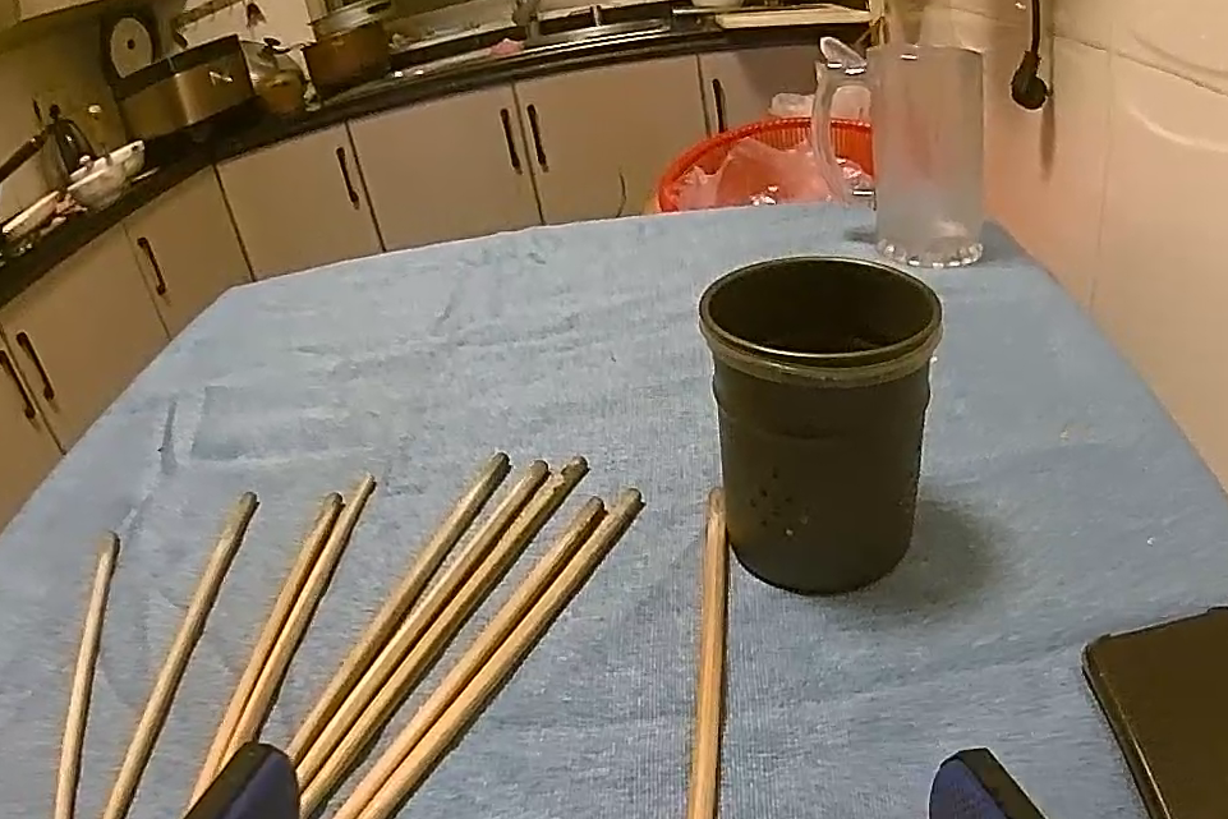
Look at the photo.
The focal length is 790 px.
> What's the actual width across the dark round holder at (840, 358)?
6.8 cm
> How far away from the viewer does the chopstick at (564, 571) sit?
31.0 cm
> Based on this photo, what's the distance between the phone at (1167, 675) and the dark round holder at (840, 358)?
15.6 cm
